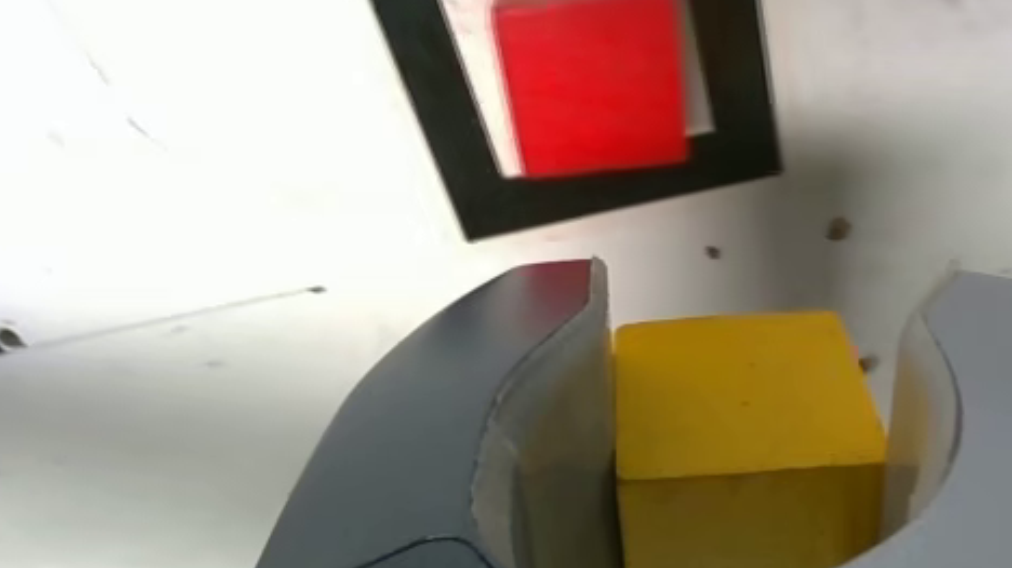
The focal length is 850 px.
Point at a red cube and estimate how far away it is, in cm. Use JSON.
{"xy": [584, 26], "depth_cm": 18.0}
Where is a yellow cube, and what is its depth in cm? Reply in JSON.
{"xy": [749, 426], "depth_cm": 12.5}
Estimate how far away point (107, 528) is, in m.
0.344
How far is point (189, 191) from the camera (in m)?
0.250
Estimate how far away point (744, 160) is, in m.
0.244
